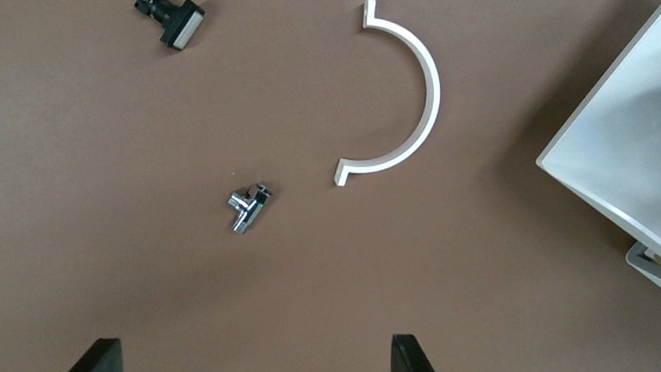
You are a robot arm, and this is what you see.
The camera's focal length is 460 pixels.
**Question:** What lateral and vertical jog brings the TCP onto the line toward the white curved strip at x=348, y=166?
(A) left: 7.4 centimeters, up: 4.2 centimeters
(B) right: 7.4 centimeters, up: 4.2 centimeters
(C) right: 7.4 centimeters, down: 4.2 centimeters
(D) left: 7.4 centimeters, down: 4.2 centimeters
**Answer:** (B)

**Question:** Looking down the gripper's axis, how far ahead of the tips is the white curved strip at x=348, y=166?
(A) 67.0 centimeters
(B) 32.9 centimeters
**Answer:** (B)

